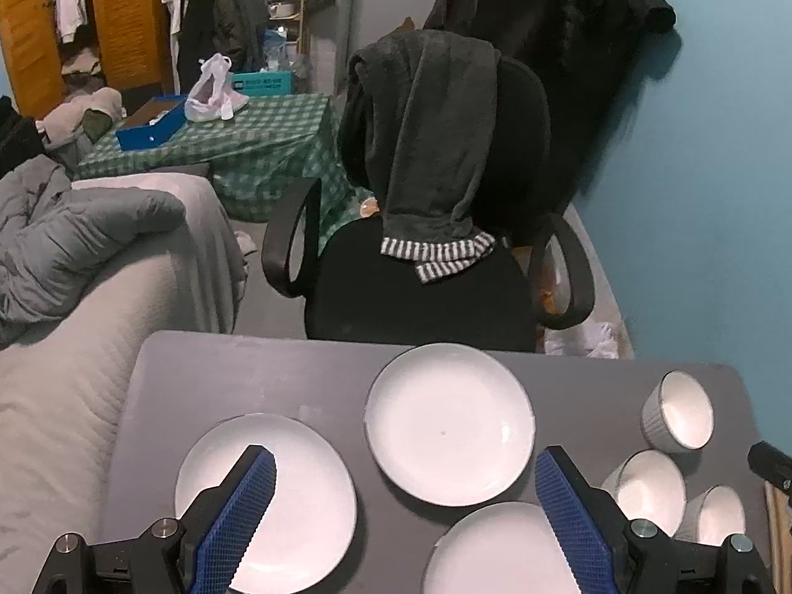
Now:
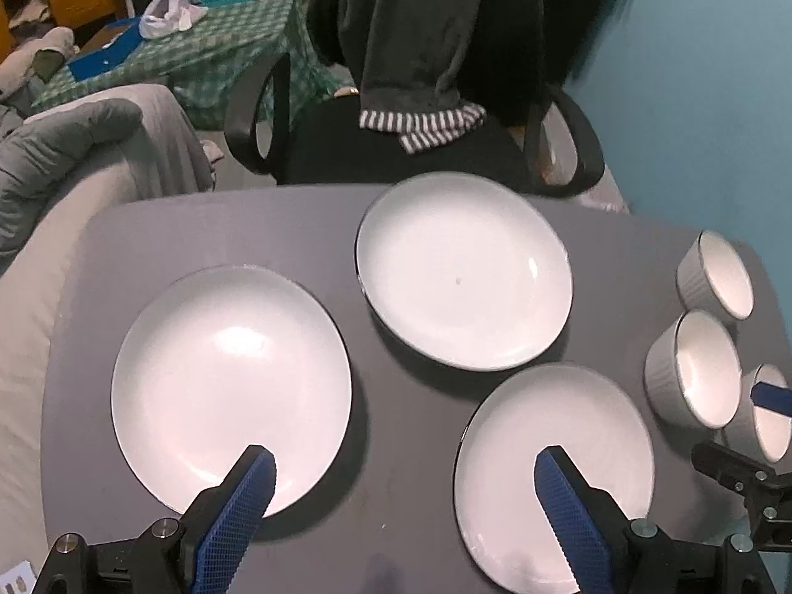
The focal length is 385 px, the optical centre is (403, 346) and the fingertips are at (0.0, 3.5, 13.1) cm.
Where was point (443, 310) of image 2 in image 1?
[428, 458]
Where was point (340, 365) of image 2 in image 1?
[348, 491]
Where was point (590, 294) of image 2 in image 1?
[555, 438]
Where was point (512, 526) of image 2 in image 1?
out of view
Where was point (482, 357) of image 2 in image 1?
[455, 495]
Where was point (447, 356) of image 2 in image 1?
[427, 495]
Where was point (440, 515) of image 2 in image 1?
out of view
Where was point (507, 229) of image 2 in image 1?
[486, 392]
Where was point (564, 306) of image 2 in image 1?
[524, 457]
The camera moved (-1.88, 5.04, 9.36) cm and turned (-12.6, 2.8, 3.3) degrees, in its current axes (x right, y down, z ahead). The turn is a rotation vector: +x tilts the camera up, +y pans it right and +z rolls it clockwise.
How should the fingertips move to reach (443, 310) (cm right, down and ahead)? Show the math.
Same point in image 1: (428, 458)
Lens distortion: too large to triangulate
Estimated depth: about 27.3 cm
Right of the camera = (x - centre x) * depth / focal length = (443 - 403) * 27.3 / 385 = 2.8 cm
Down from the camera = (y - centre y) * depth / focal length = (310 - 346) * 27.3 / 385 = -2.6 cm
Offset = (right, down, depth) - fingertips = (2.8, -2.6, 27.3) - (0.0, 3.5, 13.1) = (2.8, -6.1, 14.2) cm
Would closing now pinch that exact spot? no
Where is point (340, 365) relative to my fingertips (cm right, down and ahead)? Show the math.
Same point in image 1: (348, 491)
Lens distortion: too large to triangulate
Estimated depth: about 24.4 cm
Right of the camera = (x - centre x) * depth / focal length = (340 - 403) * 24.4 / 385 = -4.0 cm
Down from the camera = (y - centre y) * depth / focal length = (365 - 346) * 24.4 / 385 = 1.2 cm
Offset = (right, down, depth) - fingertips = (-4.0, 1.2, 24.4) - (0.0, 3.5, 13.1) = (-4.0, -2.3, 11.3) cm
Would closing now pinch that exact spot? no
